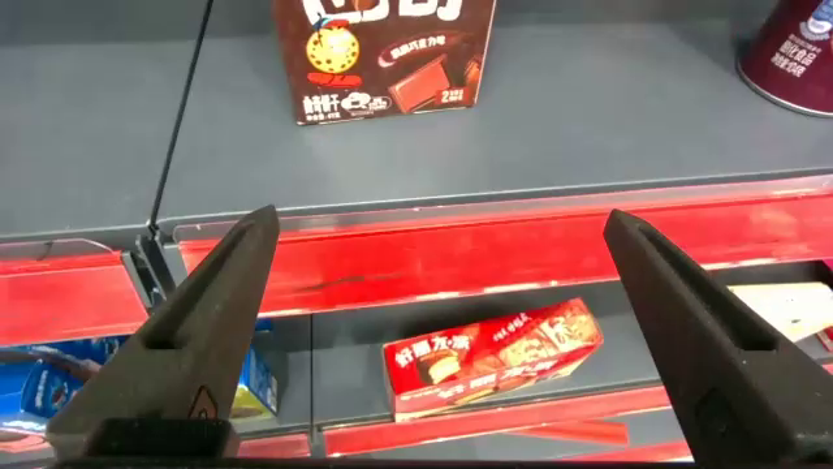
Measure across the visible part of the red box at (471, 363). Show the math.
Physical size ≈ 24.2 cm
Endpoints: (391, 384), (600, 331)
Apparent size = sqrt((600 - 391)^2 + (384 - 331)^2) = 216 px
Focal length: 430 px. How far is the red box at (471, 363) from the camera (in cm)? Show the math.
Depth = focal length * physical size / apparent size = 430 * 24.2 / 216 = 48.2 cm
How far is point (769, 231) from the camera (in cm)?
21.0
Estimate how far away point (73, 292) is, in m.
0.18
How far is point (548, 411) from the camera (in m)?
0.54
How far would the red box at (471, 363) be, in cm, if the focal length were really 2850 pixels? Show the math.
Depth = focal length * physical size / apparent size = 2850 * 24.2 / 216 = 319.3 cm
